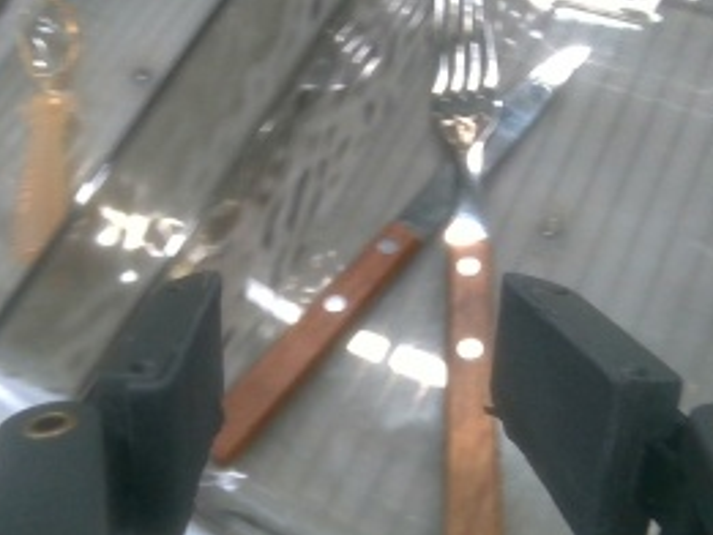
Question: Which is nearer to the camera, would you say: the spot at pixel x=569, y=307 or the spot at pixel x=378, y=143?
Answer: The spot at pixel x=569, y=307

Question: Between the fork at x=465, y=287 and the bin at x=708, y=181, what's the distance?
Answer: 4 inches

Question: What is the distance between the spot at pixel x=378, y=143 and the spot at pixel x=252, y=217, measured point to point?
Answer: 2 inches

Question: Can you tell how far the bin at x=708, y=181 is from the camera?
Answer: 9 inches

